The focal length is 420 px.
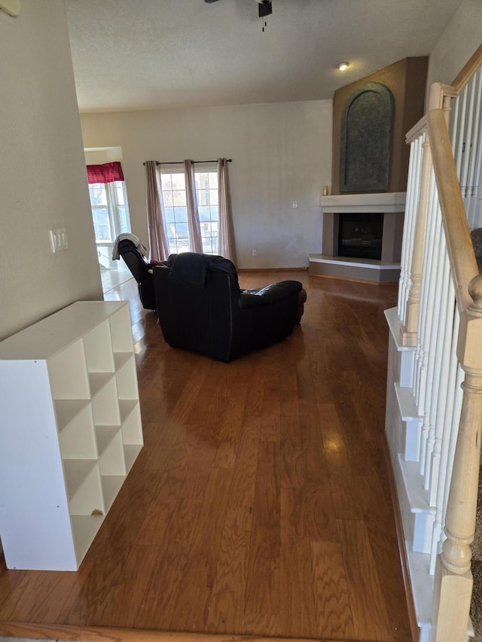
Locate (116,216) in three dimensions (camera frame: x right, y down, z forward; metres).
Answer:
(-2.46, -2.07, 8.34)

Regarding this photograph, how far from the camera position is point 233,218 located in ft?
25.0

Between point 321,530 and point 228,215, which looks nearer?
point 321,530

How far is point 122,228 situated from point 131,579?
7682 mm

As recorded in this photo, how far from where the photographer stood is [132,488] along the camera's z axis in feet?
6.64

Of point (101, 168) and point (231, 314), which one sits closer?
point (231, 314)

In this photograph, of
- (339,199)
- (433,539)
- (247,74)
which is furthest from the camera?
(339,199)

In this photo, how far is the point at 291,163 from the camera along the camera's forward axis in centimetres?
728

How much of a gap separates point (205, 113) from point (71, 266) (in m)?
5.99

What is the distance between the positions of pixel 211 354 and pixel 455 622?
8.86 ft

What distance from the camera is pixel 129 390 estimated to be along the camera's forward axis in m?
2.29

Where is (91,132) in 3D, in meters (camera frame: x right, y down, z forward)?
(-2.63, -3.33, 7.43)

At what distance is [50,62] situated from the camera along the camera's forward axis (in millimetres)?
2070

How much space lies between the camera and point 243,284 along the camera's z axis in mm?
6691

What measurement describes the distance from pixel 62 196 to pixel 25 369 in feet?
3.59

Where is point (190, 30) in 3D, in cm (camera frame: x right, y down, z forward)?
(-49, -286, 416)

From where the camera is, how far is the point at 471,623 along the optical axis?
1.13 metres

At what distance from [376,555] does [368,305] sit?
3.89 m

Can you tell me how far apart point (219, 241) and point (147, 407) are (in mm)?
5225

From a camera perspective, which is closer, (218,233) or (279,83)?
(279,83)

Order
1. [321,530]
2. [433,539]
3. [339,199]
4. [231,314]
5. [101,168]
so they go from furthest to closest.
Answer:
[101,168]
[339,199]
[231,314]
[321,530]
[433,539]

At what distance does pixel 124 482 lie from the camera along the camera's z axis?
2076 mm

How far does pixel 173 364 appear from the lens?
11.6 feet
